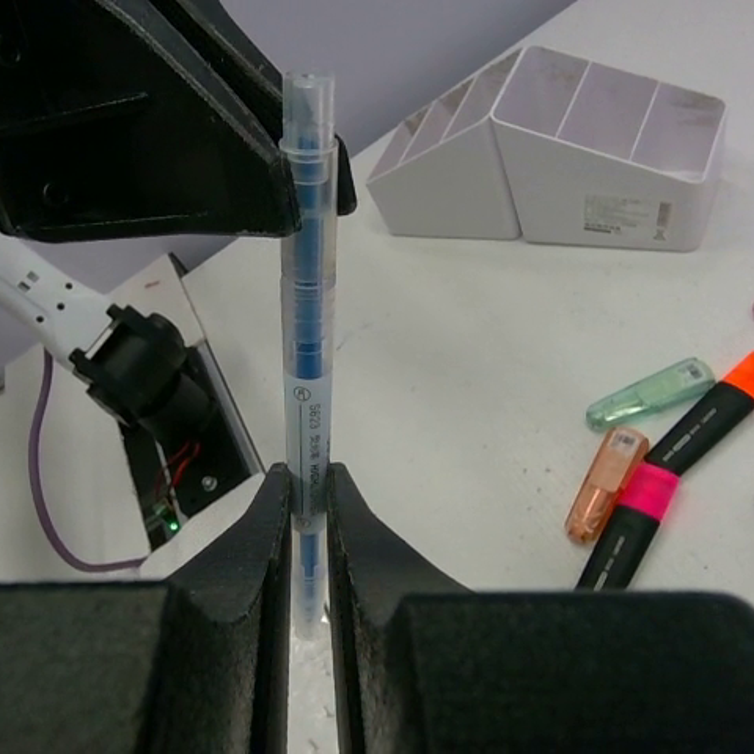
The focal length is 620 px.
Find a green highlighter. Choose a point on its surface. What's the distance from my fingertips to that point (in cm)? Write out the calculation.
Where the fingertips would meet: pixel (311, 461), depth: about 14.9 cm
Green highlighter: pixel (679, 384), depth: about 41.8 cm
Ahead = object depth - fingertip depth = 41.8 - 14.9 = 26.9 cm
Right of the fingertips: about 24.8 cm
Down from the fingertips: about -2.0 cm
Distance = sqrt(ahead^2 + right^2 + down^2) = sqrt(26.9^2 + 24.8^2 + (-2.0)^2) = 36.6 cm
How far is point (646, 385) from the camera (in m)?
0.428
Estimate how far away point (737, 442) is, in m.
0.393
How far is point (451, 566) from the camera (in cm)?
42.8
